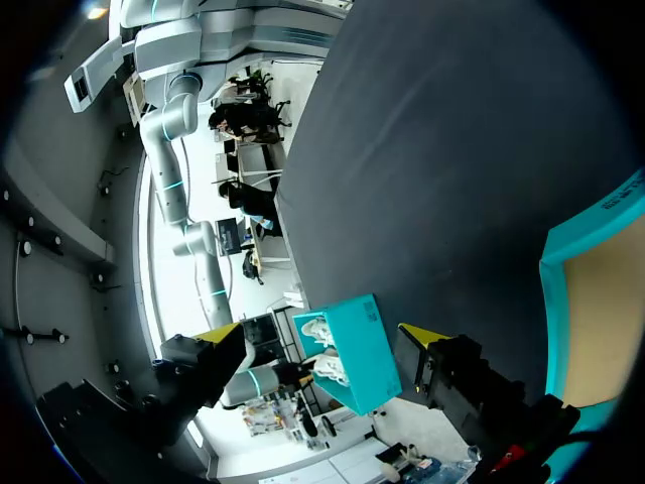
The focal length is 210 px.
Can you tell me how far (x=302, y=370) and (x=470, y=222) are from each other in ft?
2.131

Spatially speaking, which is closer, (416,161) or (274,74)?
(416,161)

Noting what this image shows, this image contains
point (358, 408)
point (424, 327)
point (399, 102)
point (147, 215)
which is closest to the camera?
point (399, 102)

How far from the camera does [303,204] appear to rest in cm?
82.7

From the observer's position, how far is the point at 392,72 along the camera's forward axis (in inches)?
11.42

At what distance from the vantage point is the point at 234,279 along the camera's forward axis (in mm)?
3102

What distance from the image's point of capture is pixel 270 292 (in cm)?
324.5

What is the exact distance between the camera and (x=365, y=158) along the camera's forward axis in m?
0.443

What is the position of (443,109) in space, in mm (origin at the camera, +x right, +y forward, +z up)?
(191, 237, 213)

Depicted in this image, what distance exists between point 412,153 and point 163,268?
11.781 ft

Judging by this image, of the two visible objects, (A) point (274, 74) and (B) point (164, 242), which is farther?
(A) point (274, 74)

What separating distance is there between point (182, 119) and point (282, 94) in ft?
10.799

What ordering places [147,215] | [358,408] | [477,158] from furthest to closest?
[147,215] → [358,408] → [477,158]

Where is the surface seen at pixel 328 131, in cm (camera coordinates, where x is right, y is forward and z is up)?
(2.2, 55.0, 33.3)

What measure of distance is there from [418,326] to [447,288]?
12.0 centimetres

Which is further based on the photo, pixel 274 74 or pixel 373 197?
pixel 274 74

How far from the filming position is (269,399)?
223.3cm

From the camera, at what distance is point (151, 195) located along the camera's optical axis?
9.566 ft

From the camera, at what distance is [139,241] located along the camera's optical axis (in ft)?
7.734

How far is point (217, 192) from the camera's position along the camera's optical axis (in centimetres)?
342.2

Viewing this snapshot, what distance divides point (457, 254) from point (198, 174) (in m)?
4.208

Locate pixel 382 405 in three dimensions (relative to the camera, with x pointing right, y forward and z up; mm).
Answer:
(745, 1960, -1904)

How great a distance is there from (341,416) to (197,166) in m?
4.765
